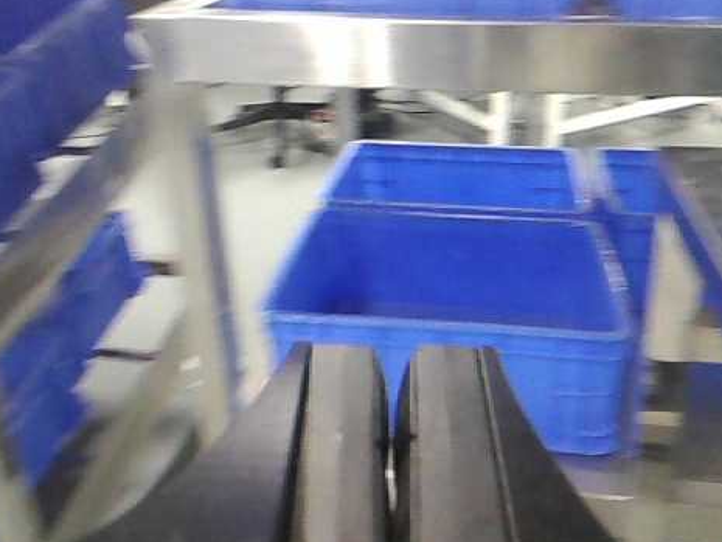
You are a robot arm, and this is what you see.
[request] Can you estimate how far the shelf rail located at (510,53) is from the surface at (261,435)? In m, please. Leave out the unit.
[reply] 0.602
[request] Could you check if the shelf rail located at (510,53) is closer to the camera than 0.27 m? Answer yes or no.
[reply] No
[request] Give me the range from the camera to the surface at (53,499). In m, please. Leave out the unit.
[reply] 1.103
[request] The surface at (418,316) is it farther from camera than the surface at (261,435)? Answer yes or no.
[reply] Yes
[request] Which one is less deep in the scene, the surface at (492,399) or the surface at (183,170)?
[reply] surface at (492,399)
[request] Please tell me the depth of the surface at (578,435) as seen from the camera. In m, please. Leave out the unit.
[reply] 0.854
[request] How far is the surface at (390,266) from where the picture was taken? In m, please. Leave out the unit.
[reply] 1.146
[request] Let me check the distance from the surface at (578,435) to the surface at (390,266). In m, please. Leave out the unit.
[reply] 0.398
